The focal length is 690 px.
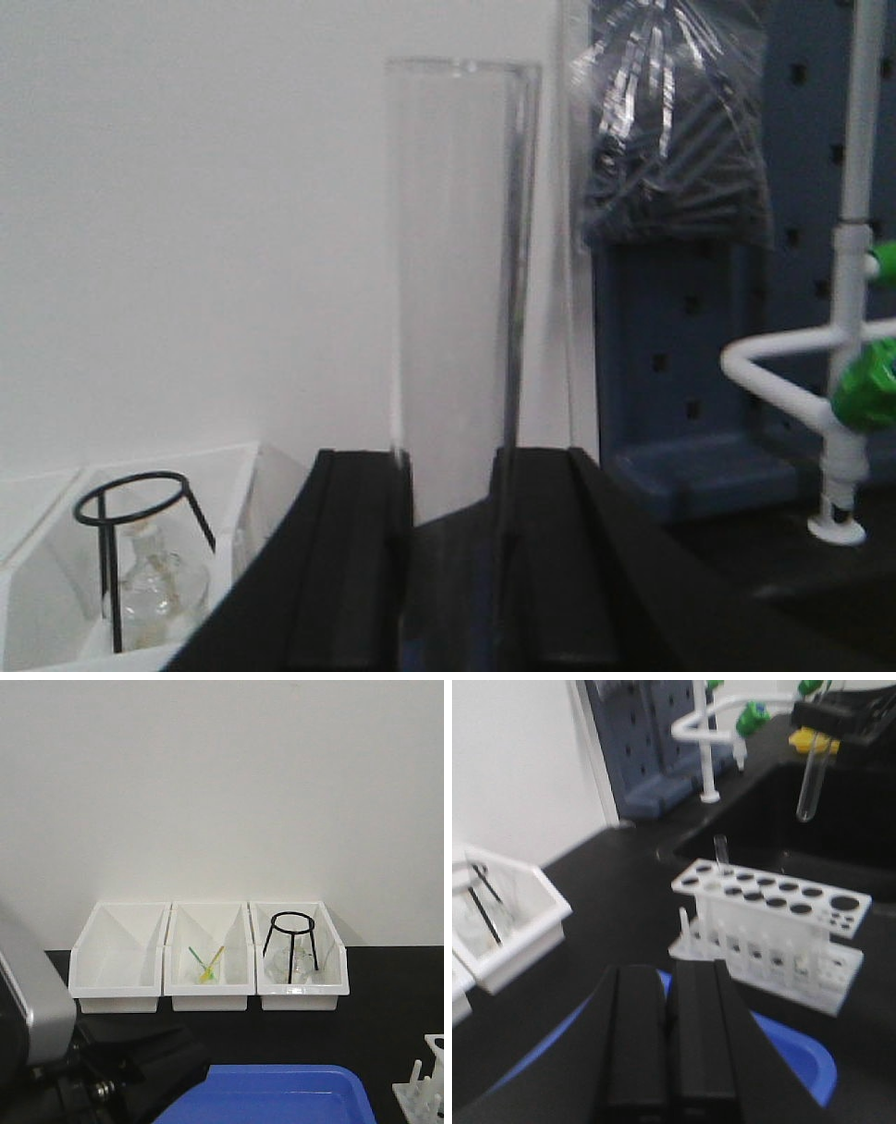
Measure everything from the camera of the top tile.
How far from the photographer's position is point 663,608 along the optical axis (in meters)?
0.070

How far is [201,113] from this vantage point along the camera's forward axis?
603mm

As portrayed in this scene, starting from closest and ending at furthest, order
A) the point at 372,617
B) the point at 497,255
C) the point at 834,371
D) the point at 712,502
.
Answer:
the point at 372,617 → the point at 497,255 → the point at 834,371 → the point at 712,502

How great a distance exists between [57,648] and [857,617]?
61.8cm

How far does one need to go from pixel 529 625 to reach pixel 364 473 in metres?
0.037

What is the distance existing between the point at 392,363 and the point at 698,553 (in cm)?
32.7

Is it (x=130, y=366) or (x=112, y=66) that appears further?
(x=130, y=366)

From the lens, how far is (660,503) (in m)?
0.627

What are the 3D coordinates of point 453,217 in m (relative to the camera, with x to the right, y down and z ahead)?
(0.001, -0.014, 0.097)

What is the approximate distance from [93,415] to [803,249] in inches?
27.53

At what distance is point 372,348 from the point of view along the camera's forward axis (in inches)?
26.36

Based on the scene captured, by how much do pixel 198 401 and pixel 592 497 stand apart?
613 mm

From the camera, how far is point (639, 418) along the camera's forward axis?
0.700 meters

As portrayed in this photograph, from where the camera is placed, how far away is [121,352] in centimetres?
63.0

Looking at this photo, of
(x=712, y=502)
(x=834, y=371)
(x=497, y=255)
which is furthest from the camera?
(x=712, y=502)

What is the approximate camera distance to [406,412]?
0.104 m

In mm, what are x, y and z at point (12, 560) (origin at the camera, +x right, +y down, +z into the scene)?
(-301, 171, 484)

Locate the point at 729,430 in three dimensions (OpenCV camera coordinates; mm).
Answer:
(293, 121, 719)

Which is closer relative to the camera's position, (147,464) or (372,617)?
(372,617)

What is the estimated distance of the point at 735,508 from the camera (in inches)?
25.17

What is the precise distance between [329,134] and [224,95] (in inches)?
3.71

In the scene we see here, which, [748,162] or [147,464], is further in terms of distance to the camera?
[147,464]

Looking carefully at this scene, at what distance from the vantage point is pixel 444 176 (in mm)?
96
